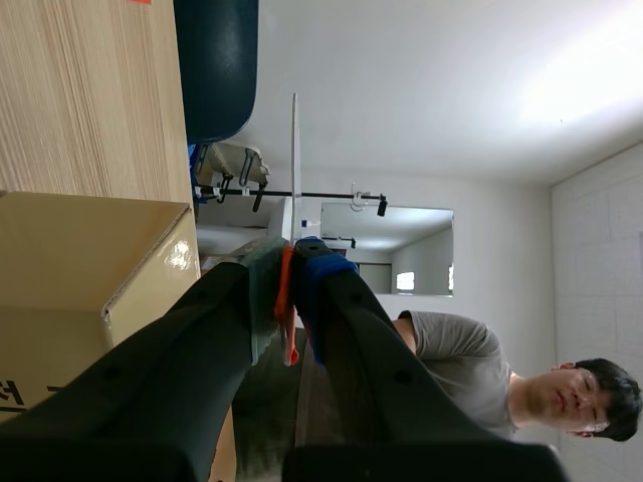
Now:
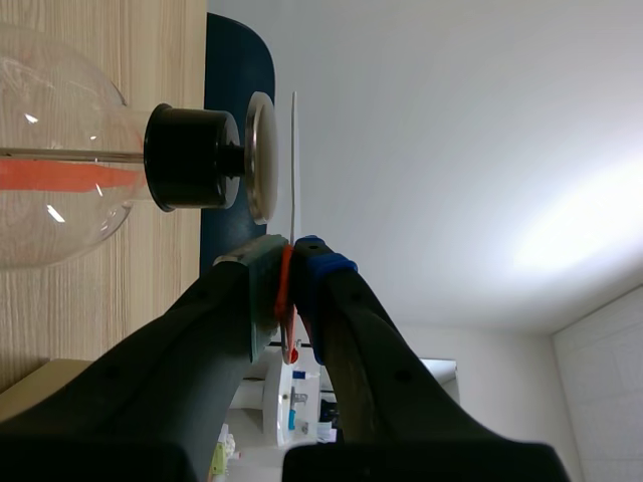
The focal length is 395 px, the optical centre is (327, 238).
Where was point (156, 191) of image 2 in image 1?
moved
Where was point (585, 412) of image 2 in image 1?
[568, 257]
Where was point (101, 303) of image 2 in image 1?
[62, 132]
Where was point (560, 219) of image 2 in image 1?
[587, 57]
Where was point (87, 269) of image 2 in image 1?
[32, 87]
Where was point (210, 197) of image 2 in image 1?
moved
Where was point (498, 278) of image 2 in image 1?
[507, 127]
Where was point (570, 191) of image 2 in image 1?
[608, 20]
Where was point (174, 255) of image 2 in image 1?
[147, 83]
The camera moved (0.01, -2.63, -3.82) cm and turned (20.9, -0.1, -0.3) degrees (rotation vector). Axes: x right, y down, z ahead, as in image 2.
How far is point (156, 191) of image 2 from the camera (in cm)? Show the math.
Match in image 1: it moved, so can't triangulate
Depth ≈ 13.7 cm
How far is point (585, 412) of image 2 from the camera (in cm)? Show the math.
Match in image 1: (568, 257)
Lens distortion: small
With the camera's turn undone = (568, 257) rotated by (-20.9, 0.1, 0.3) degrees = (590, 413)
Parallax in x = 590 - 585 = 5 px, too small to triangulate
Depth ≈ 217.1 cm
